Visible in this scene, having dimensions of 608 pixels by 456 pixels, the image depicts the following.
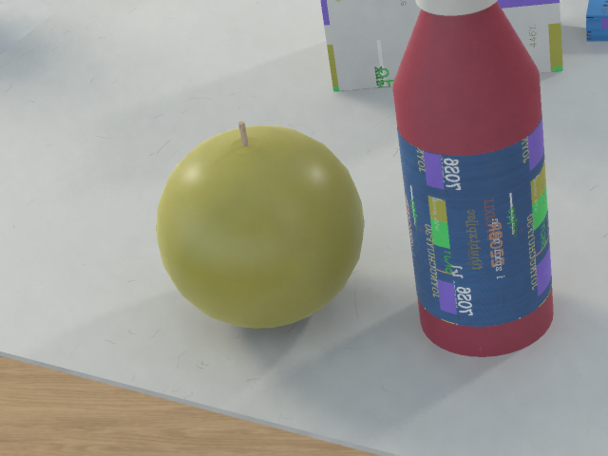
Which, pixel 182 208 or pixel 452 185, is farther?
pixel 182 208

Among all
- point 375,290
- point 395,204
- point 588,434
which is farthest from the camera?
point 395,204

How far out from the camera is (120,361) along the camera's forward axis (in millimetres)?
645

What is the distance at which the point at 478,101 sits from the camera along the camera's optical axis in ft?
1.82

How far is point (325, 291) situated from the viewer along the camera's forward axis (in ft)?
2.04

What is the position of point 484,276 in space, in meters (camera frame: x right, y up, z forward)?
(0.067, -0.018, 0.595)

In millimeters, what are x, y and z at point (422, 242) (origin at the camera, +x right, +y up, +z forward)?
(44, -6, 600)

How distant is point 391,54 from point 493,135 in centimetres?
23.5

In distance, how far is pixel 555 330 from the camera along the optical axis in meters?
0.62

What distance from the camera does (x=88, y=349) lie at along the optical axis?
2.148ft

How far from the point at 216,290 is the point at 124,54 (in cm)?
28.8

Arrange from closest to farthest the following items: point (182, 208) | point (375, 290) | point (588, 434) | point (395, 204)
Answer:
point (588, 434) → point (182, 208) → point (375, 290) → point (395, 204)

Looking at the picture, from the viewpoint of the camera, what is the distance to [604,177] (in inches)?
27.86

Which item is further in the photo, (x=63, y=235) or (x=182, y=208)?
(x=63, y=235)

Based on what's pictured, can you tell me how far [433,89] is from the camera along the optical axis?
558 mm

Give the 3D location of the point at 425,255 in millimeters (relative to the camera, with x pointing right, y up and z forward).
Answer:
(46, -10, 603)

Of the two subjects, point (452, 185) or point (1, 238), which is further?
point (1, 238)

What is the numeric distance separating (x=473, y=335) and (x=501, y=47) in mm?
118

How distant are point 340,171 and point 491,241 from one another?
74 millimetres

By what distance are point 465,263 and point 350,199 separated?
58 millimetres

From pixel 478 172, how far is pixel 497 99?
0.03 m

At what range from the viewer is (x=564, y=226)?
681mm

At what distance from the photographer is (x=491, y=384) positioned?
23.74 inches
